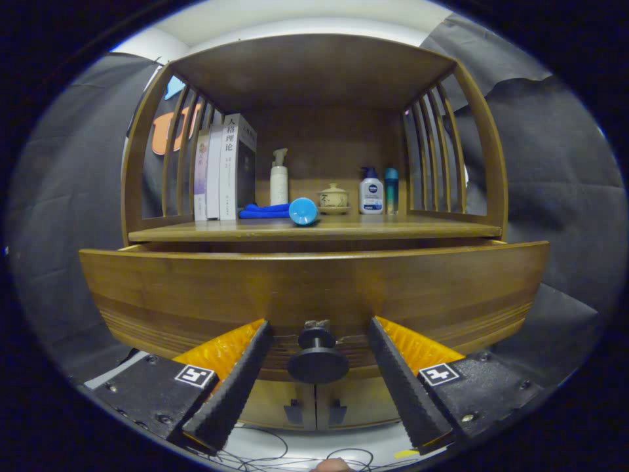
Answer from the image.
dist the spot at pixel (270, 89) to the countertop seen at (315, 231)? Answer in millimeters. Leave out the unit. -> 476
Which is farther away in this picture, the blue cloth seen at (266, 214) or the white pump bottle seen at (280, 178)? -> white pump bottle
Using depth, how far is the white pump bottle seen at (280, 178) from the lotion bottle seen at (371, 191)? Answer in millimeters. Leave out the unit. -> 236
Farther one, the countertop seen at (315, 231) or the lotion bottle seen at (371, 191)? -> lotion bottle
